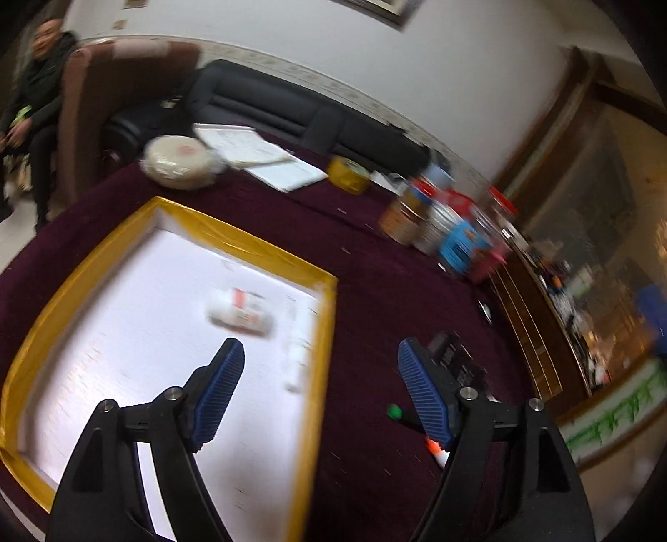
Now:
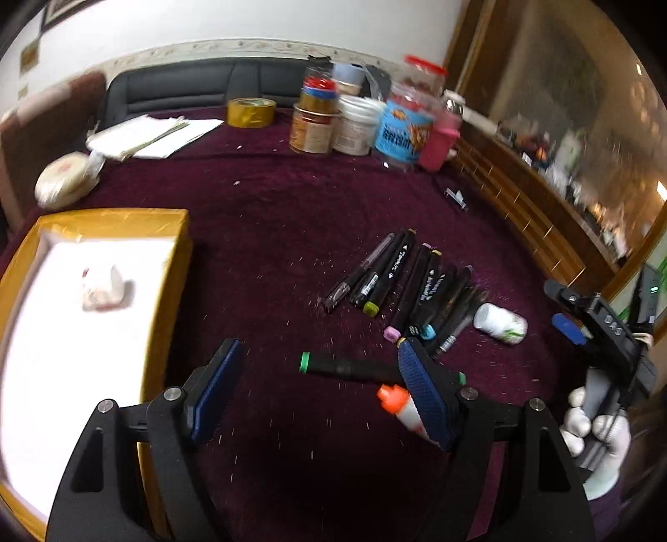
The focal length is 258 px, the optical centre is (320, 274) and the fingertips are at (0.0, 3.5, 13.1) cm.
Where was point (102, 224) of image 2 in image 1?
[239, 244]
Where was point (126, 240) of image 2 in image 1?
[261, 272]
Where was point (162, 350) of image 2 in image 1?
[320, 404]
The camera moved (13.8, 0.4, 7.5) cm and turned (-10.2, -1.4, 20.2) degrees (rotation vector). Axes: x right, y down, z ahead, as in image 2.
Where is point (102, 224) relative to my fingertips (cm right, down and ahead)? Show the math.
In image 1: (239, 244)
Lens distortion: too large to triangulate
Depth: about 19.8 cm
Right of the camera: about -23.3 cm
Down from the camera: about -5.4 cm
From the fingertips = (right, down, depth) - fingertips = (-23.3, -5.4, 19.8) - (0.0, 3.5, 13.1) = (-23.3, -8.9, 6.7) cm
Between the fingers? no
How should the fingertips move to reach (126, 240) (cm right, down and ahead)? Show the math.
In image 1: (261, 272)
Lens distortion: too large to triangulate
Depth: about 21.7 cm
Right of the camera: about -20.7 cm
Down from the camera: about -3.6 cm
From the fingertips = (right, down, depth) - fingertips = (-20.7, -3.6, 21.7) - (0.0, 3.5, 13.1) = (-20.7, -7.1, 8.6) cm
Between the fingers? no
